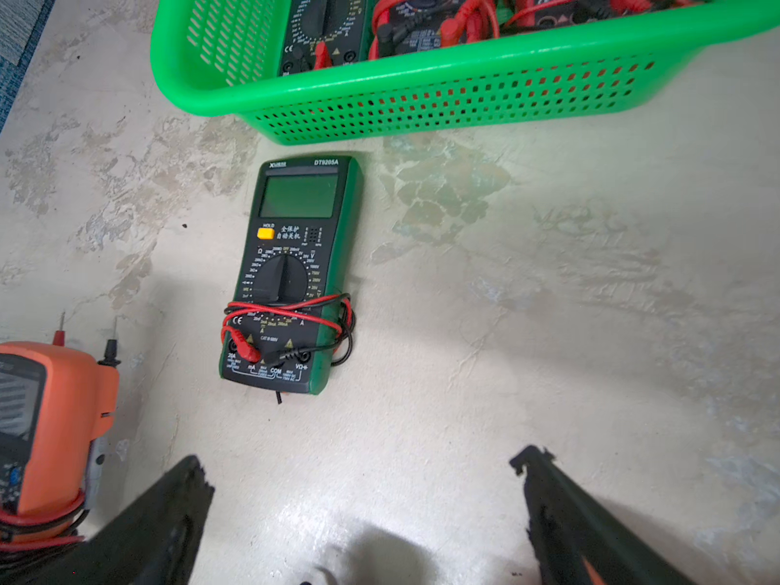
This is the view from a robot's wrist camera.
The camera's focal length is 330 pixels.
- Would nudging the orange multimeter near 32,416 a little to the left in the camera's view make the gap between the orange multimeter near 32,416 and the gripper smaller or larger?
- Larger.
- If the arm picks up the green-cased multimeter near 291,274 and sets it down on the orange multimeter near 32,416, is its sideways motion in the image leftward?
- Yes.
